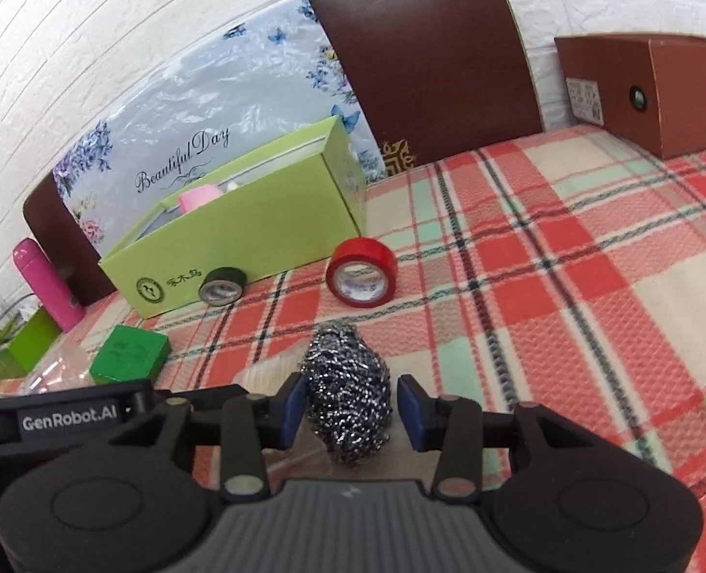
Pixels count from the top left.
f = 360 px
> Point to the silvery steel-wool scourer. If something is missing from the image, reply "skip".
(347, 397)
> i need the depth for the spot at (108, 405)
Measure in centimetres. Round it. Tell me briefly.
Roughly 9 cm from the viewpoint.
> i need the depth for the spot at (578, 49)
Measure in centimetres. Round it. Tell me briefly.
About 27 cm.
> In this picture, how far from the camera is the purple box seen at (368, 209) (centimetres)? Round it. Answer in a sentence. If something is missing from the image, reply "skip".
skip
